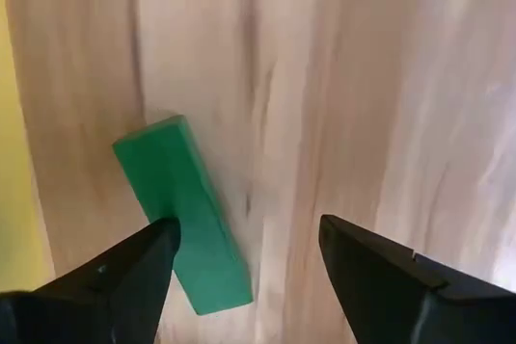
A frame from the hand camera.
Need to align with the green block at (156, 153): what's my horizontal and vertical correction? Measure in cm. Answer in JSON. Positive means right and up.
Answer: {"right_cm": -3, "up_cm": 3}
